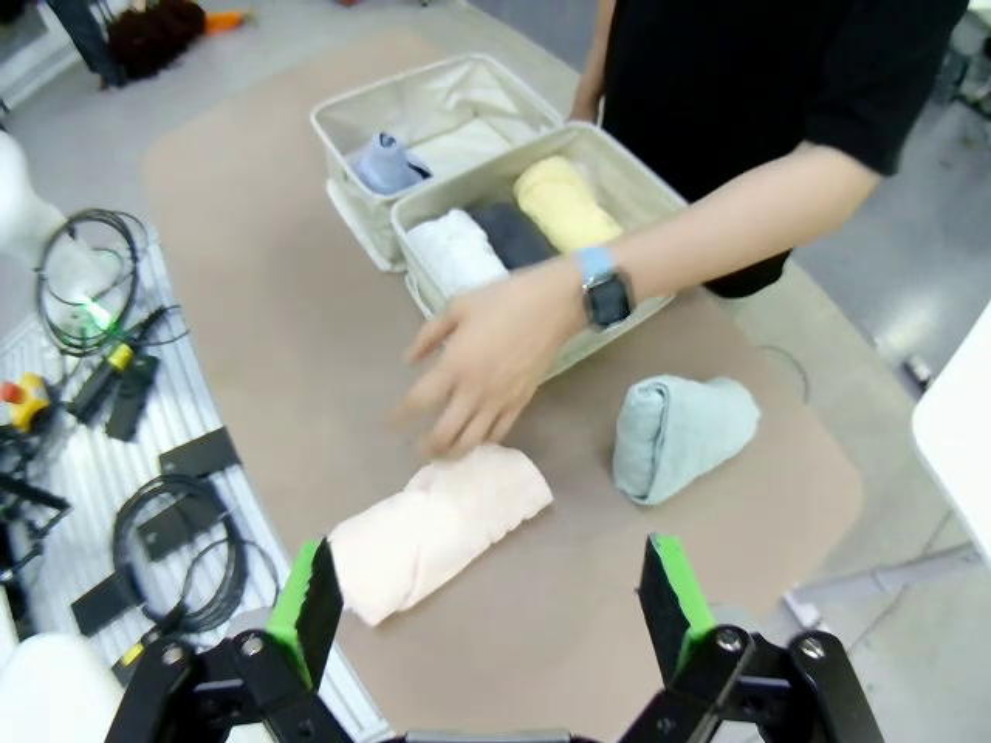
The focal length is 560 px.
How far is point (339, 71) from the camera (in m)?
0.91
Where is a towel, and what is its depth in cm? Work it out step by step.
Pixel: (418, 537)
Endpoints: (407, 486), (462, 568)
Size in pixels = sqrt((462 - 407)^2 + (568 - 486)^2) = 99 px
Real size ≈ 9.5 cm
Depth = focal length * real size / size in pixels = 560 * 9.5 / 99 = 53.7 cm
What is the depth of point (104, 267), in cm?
82.6
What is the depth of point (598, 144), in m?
0.64
